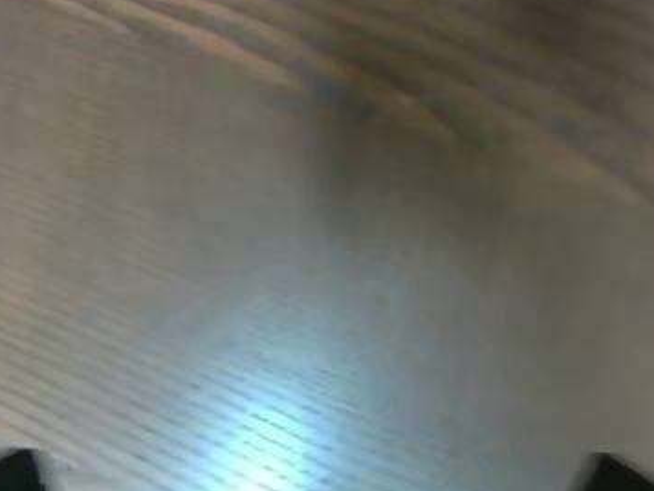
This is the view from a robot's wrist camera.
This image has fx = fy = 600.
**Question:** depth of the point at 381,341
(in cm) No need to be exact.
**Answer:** 24

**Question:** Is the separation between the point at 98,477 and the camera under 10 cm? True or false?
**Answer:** false

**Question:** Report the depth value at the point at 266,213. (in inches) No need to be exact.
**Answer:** 9

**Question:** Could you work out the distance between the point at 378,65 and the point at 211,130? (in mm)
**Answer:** 71

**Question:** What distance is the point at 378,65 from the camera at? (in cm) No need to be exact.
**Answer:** 24

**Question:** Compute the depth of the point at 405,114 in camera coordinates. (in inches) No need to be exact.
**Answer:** 9

